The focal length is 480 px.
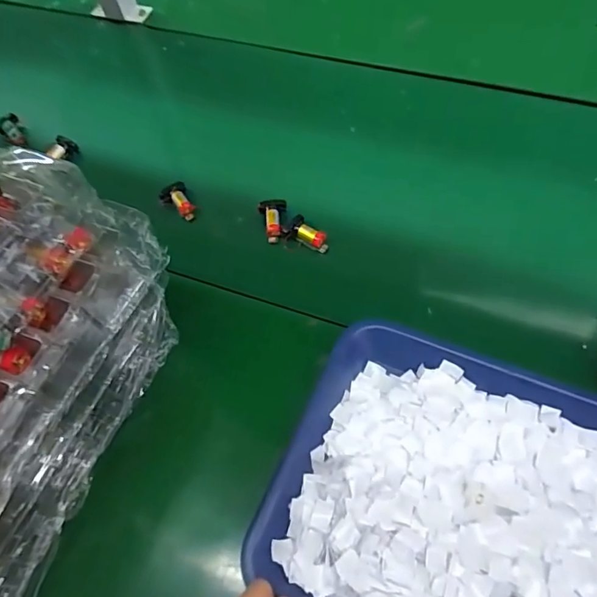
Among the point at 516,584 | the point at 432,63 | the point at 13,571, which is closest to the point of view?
the point at 516,584

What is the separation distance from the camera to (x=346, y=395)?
0.44 m

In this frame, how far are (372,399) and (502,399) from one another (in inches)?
4.50

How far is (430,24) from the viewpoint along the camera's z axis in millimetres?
724

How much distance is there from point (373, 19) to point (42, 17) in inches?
21.72

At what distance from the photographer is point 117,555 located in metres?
0.47

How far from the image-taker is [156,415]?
511 millimetres

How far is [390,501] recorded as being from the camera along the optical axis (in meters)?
0.39

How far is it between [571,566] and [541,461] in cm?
7.8

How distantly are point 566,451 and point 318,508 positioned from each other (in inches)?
8.35

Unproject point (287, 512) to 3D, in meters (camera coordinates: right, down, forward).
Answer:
(-0.009, 0.169, 0.379)

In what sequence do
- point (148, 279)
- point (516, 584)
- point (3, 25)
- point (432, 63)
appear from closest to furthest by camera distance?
point (148, 279) → point (516, 584) → point (432, 63) → point (3, 25)

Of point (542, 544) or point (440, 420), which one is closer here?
point (542, 544)

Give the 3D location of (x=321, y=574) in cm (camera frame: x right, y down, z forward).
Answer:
(1.8, 20.7, 35.9)

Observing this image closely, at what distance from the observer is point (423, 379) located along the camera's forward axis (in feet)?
1.44

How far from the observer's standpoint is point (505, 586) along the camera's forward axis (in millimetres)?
346

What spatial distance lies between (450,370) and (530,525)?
0.14 m

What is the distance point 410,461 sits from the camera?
40.0 centimetres

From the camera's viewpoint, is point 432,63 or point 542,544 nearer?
point 542,544

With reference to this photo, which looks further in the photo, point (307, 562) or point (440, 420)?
point (440, 420)

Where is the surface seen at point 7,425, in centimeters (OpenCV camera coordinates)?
(-16.7, 7.3, 27.6)

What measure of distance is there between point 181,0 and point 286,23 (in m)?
0.19

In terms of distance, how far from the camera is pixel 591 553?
0.35 m
